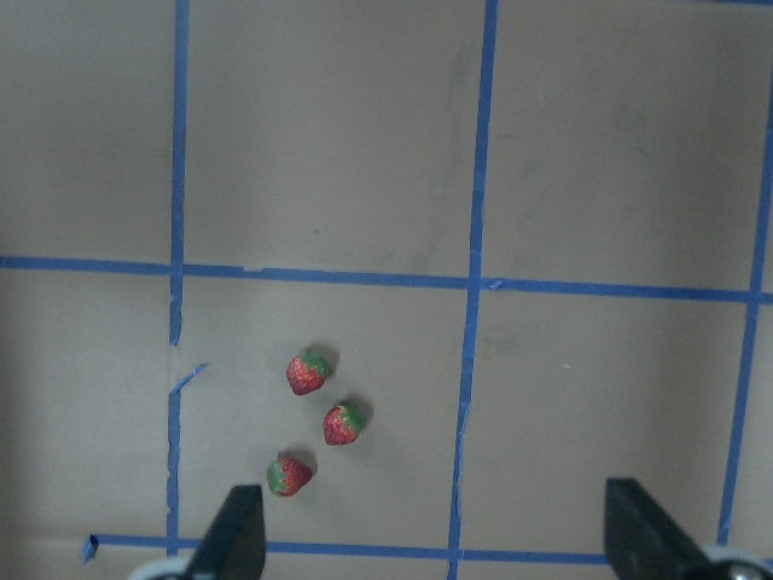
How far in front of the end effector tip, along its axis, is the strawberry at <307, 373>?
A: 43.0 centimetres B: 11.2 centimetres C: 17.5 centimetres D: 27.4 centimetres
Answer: D: 27.4 centimetres
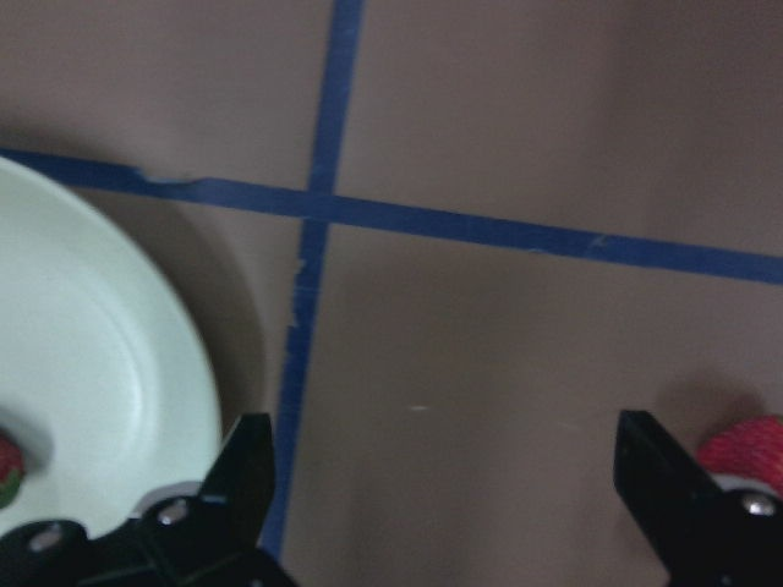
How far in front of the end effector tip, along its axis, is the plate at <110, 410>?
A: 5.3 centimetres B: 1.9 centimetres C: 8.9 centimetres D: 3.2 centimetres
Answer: A: 5.3 centimetres
